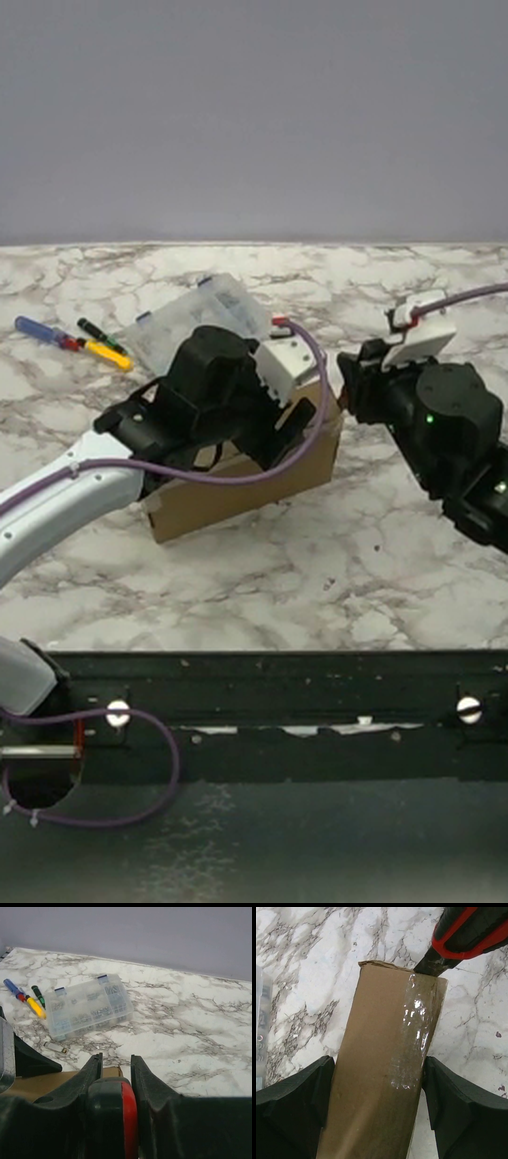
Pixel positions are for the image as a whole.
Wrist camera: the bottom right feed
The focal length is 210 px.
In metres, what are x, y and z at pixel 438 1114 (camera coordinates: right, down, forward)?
(0.029, 0.042, 0.104)

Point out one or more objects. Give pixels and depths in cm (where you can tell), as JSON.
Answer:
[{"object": "glossy clear tape strip", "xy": [415, 1031]}, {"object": "white grey-veined marble-patterned counter", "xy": [491, 1038], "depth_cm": 30.5}, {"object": "flat brown cardboard express box", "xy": [370, 1064], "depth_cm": 13.4}, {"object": "utility knife", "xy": [478, 930], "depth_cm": 9.5}]

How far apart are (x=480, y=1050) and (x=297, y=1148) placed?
0.941 ft

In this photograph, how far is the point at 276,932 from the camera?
377mm

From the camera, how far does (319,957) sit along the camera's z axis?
0.36 metres

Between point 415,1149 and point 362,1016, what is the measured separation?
243 millimetres

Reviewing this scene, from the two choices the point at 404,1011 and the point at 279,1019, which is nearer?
the point at 404,1011

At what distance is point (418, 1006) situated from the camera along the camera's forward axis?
0.14 metres

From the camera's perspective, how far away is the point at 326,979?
1.151 ft

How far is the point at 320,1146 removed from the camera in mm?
131

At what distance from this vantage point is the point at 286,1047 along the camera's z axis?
0.34 metres

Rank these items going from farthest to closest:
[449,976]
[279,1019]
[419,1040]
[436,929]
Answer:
[279,1019] → [449,976] → [419,1040] → [436,929]

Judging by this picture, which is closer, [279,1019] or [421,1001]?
[421,1001]

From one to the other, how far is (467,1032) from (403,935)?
0.19 meters

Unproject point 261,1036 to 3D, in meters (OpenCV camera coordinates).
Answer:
(-0.190, 0.005, 0.329)

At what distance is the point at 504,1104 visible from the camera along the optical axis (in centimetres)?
6.4

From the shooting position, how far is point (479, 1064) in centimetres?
30.1

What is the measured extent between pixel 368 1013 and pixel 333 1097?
0.198ft
